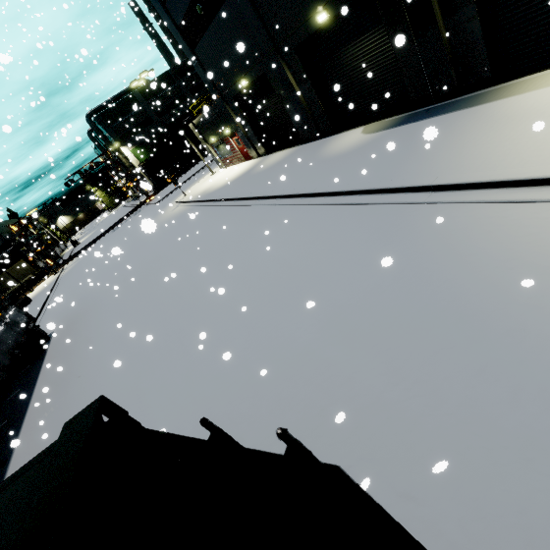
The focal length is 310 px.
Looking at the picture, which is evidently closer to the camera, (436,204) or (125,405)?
(436,204)

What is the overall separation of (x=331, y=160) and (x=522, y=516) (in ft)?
42.0

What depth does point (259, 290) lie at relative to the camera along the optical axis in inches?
356

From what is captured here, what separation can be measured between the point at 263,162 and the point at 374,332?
18769 millimetres

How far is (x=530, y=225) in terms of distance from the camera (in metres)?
5.23

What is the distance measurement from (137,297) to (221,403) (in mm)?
10819

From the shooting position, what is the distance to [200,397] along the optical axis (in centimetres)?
698

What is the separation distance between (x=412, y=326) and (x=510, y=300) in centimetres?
142

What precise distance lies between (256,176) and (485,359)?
17.7 metres

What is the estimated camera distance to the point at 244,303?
8.97m

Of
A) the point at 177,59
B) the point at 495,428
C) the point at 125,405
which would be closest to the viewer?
the point at 495,428

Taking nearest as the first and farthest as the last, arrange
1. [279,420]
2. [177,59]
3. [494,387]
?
[494,387] < [279,420] < [177,59]

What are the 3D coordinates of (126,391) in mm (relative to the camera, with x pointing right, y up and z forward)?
(-4175, -3279, 9121)

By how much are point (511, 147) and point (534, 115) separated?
54.8 inches

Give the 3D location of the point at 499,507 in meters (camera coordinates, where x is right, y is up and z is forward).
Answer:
(2.19, -2.26, 3.00)

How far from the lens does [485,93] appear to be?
31.5 feet

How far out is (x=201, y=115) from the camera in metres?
26.9

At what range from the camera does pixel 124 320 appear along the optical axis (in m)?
14.0

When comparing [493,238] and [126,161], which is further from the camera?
[126,161]

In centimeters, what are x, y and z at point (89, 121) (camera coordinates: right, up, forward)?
(-3153, 2631, 5484)

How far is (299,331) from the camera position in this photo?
22.0ft

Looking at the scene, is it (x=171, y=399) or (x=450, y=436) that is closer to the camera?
(x=450, y=436)

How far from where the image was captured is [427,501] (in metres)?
3.36
